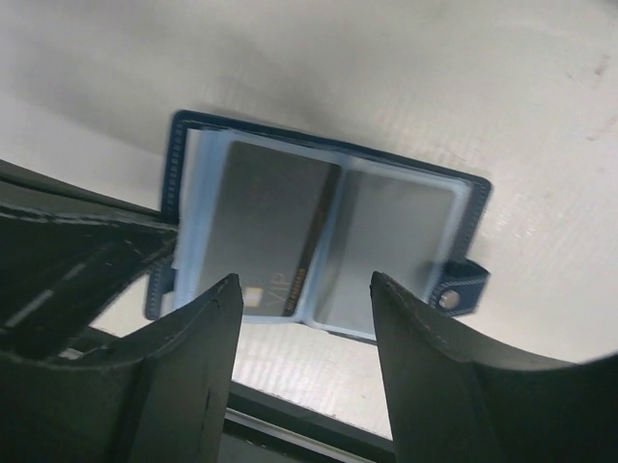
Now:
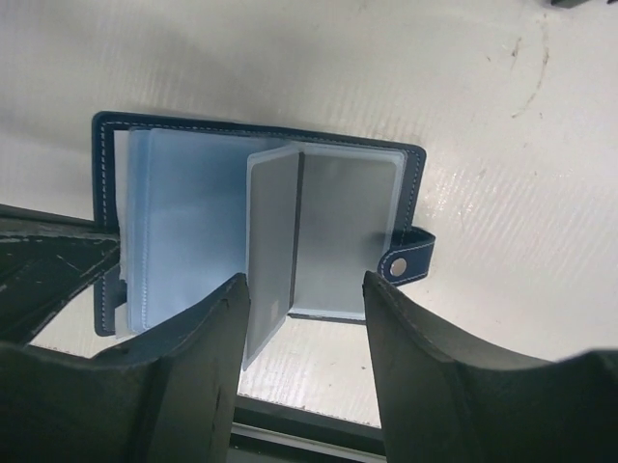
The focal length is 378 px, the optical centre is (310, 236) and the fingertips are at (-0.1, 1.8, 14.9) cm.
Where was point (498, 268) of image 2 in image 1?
[555, 298]
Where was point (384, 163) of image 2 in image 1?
[443, 191]
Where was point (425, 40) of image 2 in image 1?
[502, 54]
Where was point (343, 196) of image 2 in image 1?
[398, 219]
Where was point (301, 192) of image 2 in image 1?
[354, 209]
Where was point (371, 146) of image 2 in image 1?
[433, 171]
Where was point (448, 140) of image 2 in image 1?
[515, 158]
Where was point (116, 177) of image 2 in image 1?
[183, 172]
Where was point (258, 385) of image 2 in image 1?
[291, 388]
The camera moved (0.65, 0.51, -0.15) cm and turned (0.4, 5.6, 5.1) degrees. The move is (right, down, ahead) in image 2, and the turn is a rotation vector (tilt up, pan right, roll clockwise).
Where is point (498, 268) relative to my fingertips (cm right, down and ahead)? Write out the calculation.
In image 1: (555, 298)
Lens distortion: small, but the shift is too small to rely on once the turn is undone
Depth ≈ 21.2 cm
Right of the camera ≈ 10.7 cm
Down from the camera ≈ 1.8 cm
Offset = (right, down, depth) − fingertips = (10.7, 1.8, 21.2) − (-0.1, 1.8, 14.9) = (10.8, 0.0, 6.3) cm
Between the fingers? no
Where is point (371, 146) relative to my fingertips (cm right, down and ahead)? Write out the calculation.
In image 1: (433, 171)
Lens distortion: too large to triangulate
Depth ≈ 18.3 cm
Right of the camera = (x − centre x) × depth ÷ focal length = (371 − 310) × 18.3 ÷ 378 = 3.0 cm
Down from the camera = (y − centre y) × depth ÷ focal length = (146 − 236) × 18.3 ÷ 378 = -4.4 cm
Offset = (right, down, depth) − fingertips = (3.0, -4.4, 18.3) − (-0.1, 1.8, 14.9) = (3.1, -6.2, 3.4) cm
Between the fingers? no
